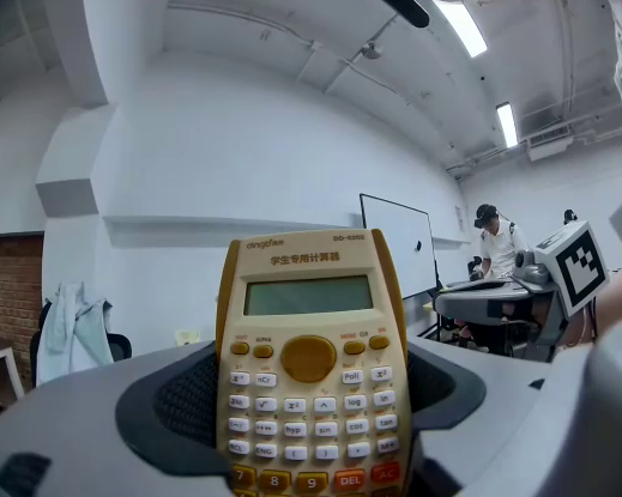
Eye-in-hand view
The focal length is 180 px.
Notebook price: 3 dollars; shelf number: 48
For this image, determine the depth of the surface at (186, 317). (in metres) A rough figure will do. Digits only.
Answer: 0.9
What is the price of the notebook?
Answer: 3 dollars
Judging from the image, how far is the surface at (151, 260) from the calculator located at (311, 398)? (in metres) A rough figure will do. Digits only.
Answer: 1.2
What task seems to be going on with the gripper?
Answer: Gripping or handling a calculator
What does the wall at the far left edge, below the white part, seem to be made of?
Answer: It seems to be made of reddish-brown brick.
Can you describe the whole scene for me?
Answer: A tan and gold calculator is held up close to the camera, between dark gripper parts. Behind it is a white-walled room with a whiteboard, ceiling lights and a light-coloured jacket on the left. On the right, a person in a white top stands near some equipment, including a white cube with a black-and-white square marker.
